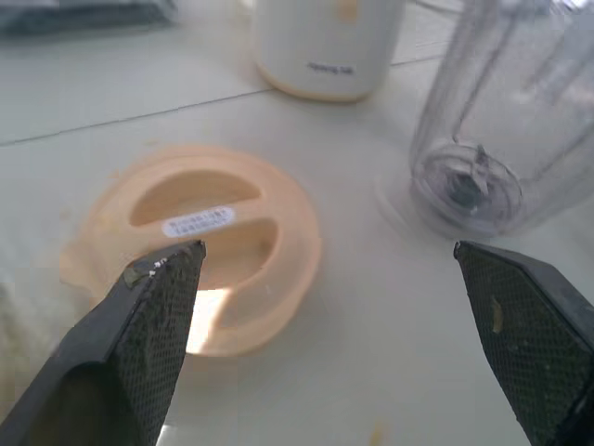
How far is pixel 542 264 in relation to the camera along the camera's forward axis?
7.3 centimetres

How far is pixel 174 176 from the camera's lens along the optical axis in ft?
0.71

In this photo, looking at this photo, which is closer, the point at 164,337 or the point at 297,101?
the point at 164,337

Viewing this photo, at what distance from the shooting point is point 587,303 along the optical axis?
6.3cm

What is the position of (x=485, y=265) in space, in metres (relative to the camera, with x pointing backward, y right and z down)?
(-0.083, 0.043, 0.010)

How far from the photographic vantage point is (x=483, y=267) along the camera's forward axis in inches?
3.32

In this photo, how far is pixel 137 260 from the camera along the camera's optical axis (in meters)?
0.08

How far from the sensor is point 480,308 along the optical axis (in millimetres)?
86

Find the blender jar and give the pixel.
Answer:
(505, 122)

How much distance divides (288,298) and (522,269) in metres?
0.13

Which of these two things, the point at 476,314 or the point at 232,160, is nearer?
the point at 476,314

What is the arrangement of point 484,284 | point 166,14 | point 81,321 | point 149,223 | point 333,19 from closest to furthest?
1. point 81,321
2. point 484,284
3. point 149,223
4. point 333,19
5. point 166,14

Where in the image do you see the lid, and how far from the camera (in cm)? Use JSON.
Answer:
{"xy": [239, 249], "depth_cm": 20.4}

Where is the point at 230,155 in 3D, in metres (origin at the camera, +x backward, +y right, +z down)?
(-0.239, -0.043, -0.044)

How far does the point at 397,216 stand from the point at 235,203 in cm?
11.4

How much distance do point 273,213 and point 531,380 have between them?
15.9 cm

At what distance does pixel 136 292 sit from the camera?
0.07 metres

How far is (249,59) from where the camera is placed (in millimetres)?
353
